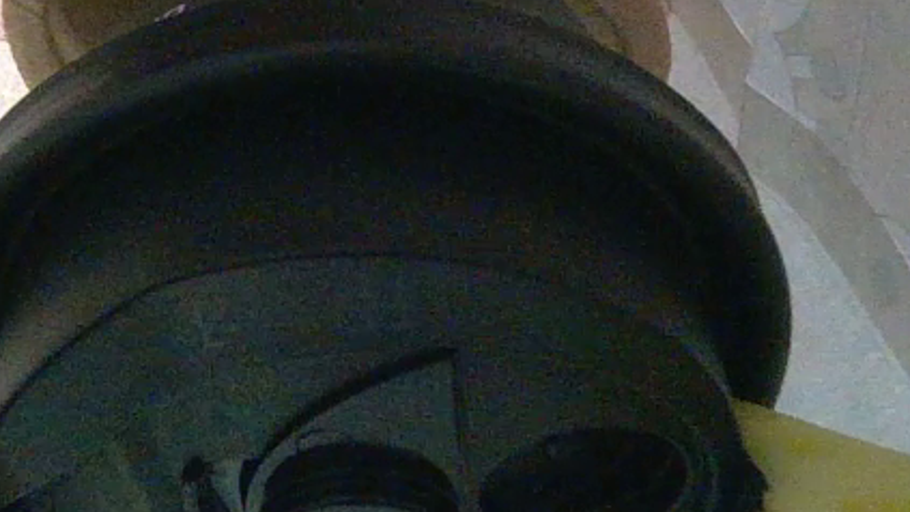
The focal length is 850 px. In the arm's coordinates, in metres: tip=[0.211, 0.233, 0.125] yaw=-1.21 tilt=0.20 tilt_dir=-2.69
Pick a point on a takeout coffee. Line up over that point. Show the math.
Takeout coffee: at (345, 323)
Where the gripper would land: (347, 450)
Offset right in the image ≈ 0.000 m
Offset up in the image ≈ 0.036 m
Image right, in the arm's axes = (cos(yaw), sin(yaw)) = (cos(-1.21), sin(-1.21)) = (0.353, -0.936)
Image up, in the arm's axes = (-sin(yaw), cos(yaw)) = (0.936, 0.353)
Move = offset right × image right + offset up × image up = 0.000 × (0.353, -0.936) + 0.036 × (0.936, 0.353) = (0.034, 0.013) m
Target = tip + move = (0.211, 0.233) + (0.034, 0.013) = (0.245, 0.246) m
Distance to move = √(0.034² + 0.013²) = 0.036 m
Lined up to begin with (within 0.02 m)? 0.036 ≥ 0.02, so no
